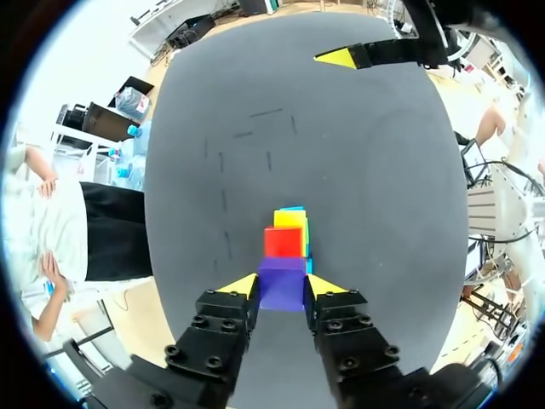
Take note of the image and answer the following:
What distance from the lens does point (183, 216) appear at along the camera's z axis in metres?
0.301

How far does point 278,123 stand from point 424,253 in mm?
333

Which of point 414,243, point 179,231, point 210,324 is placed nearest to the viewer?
point 210,324

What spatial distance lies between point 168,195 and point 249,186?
7.13 inches

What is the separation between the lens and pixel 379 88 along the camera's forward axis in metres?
0.244

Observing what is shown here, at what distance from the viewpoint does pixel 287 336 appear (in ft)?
0.862

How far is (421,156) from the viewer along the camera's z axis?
0.756ft

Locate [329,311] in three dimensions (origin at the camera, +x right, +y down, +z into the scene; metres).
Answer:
(0.022, 0.046, 0.068)

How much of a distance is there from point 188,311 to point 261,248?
0.230 m

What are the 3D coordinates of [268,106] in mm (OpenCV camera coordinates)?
(-22, -179, 278)

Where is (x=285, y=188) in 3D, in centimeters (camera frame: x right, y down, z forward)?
(0.7, -2.9, 26.9)

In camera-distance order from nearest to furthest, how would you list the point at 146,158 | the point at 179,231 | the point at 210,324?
the point at 210,324
the point at 179,231
the point at 146,158

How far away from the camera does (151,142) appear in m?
0.327

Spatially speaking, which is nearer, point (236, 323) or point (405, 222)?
point (236, 323)

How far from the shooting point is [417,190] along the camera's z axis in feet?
0.761

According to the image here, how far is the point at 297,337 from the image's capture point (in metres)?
0.260

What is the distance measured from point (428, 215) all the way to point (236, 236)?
0.328 metres

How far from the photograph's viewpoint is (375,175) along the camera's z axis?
0.807ft

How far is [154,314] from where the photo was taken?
1212 mm

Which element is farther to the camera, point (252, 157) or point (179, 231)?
point (179, 231)

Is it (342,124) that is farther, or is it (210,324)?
(342,124)

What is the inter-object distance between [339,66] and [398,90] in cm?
12.5

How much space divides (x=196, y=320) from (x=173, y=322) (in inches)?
15.74
